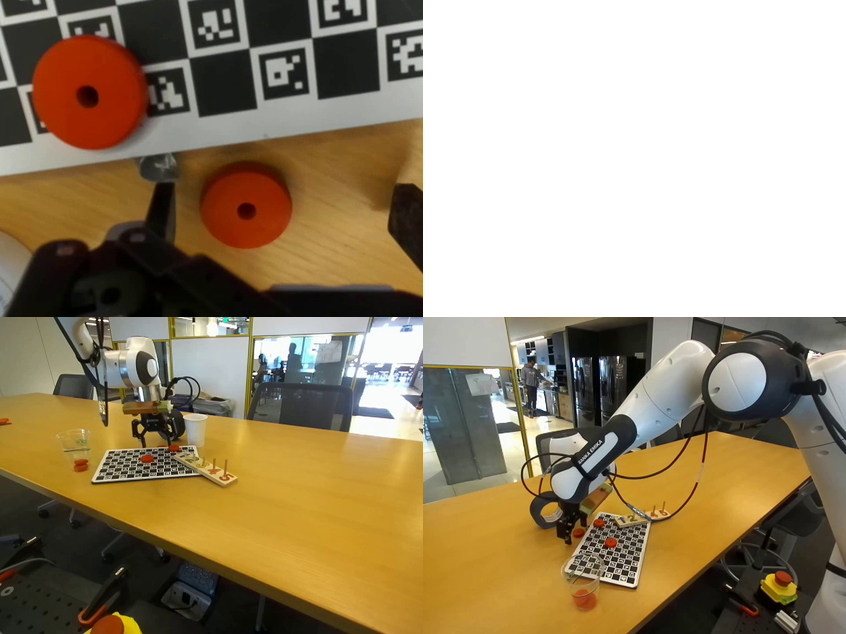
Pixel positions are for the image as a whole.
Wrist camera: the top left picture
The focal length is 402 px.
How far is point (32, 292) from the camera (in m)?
0.091
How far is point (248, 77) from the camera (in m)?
0.132
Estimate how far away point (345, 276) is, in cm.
18.1
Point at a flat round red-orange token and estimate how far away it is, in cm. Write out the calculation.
Position in the image: (234, 210)
Opposite edges: (199, 204), (292, 204)
Size in the image = 292 - 199 = 93 px
Real size ≈ 3.6 cm
Depth = focal length × real size / size in the image = 402 × 3.6 / 93 = 15.6 cm
